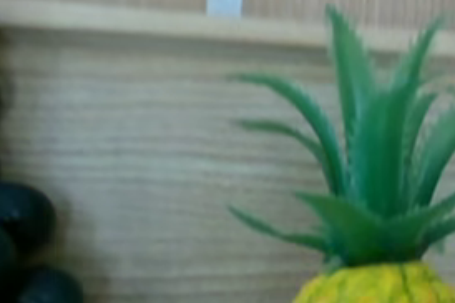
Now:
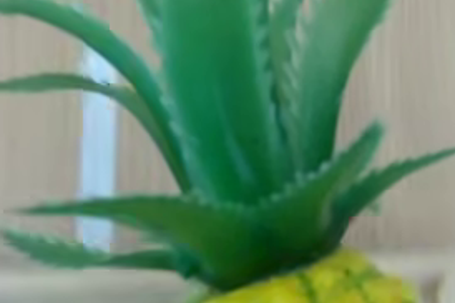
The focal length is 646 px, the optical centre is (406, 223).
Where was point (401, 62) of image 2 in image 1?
out of view
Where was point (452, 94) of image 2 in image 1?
out of view
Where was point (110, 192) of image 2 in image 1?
out of view
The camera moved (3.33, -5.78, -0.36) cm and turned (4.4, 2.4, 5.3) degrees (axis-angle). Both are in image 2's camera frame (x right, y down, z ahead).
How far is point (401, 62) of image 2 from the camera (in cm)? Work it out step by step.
Match in image 1: out of view, so can't triangulate
Estimated depth ~ 26.4 cm
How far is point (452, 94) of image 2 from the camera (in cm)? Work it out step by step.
Match in image 1: out of view, so can't triangulate
Estimated depth ~ 26.3 cm
